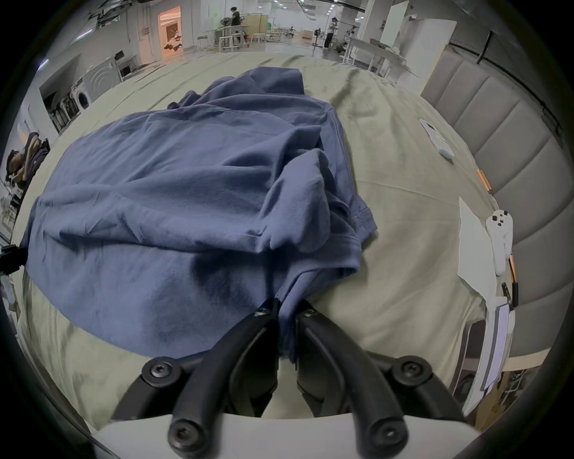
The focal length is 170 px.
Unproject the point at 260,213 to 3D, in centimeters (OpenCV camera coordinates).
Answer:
(-1.9, -1.2, 11.9)

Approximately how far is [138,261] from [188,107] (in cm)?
18.9

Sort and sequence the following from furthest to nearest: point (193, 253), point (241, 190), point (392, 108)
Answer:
point (392, 108), point (241, 190), point (193, 253)

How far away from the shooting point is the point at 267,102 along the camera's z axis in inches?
6.89

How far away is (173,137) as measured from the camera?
150 mm

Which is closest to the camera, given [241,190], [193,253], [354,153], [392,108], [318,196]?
[318,196]

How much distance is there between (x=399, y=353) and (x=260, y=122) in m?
0.256

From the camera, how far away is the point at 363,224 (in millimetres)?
129

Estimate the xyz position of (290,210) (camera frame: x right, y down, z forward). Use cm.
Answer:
(0.2, -1.0, 9.1)

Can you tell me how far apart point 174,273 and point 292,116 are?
20.0 cm

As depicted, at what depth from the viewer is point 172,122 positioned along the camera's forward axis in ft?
0.510

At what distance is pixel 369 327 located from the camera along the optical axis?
0.325ft

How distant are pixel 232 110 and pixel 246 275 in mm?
191

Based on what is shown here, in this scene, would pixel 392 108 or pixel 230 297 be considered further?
pixel 392 108

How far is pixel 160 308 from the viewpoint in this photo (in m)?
0.091

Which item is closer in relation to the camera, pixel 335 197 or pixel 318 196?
pixel 318 196

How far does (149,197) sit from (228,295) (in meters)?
0.116

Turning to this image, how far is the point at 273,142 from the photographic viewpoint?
0.132 metres

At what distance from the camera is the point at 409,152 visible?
0.196 metres

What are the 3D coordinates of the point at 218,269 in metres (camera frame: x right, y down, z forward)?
(-0.048, 0.028, 0.110)

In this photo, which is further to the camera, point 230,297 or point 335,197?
point 335,197

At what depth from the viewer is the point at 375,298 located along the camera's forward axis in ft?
0.357

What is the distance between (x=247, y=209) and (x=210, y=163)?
2.43 inches
